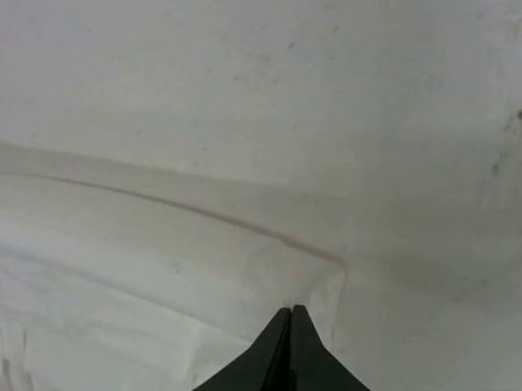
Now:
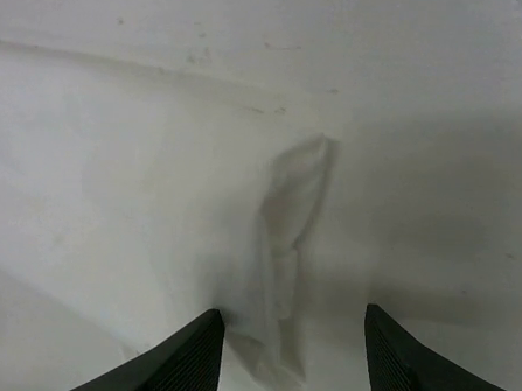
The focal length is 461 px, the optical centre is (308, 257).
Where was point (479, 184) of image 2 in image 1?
[401, 266]
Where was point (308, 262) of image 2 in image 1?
hidden
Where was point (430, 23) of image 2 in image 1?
[361, 159]
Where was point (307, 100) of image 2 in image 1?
[280, 203]
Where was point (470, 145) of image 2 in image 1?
[393, 240]
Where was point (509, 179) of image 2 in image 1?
[420, 263]
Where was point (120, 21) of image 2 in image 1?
[136, 134]
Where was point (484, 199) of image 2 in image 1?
[405, 276]
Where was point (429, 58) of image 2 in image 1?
[362, 182]
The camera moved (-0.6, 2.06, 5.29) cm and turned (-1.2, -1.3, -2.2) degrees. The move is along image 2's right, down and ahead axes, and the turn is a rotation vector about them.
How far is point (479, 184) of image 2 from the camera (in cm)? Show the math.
In image 1: (401, 266)
Lens distortion: small
Without the rotation = (401, 266) rotated by (1.2, 1.3, 2.2) degrees = (412, 260)
Shift in y = 260 − 184 = 76 px
Pixels from centre = 260 − 257 = 3 px
Depth = (focal length × move down − pixels from centre × move ahead) / shift = (461 × 2.06 − 3 × 5.29) / 76 = (949.66 − 15.87) / 76 = 933.79 / 76 = 12.3 cm
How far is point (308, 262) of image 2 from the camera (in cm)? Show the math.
In image 1: hidden, so can't triangulate
Estimated depth ≈ 15.7 cm
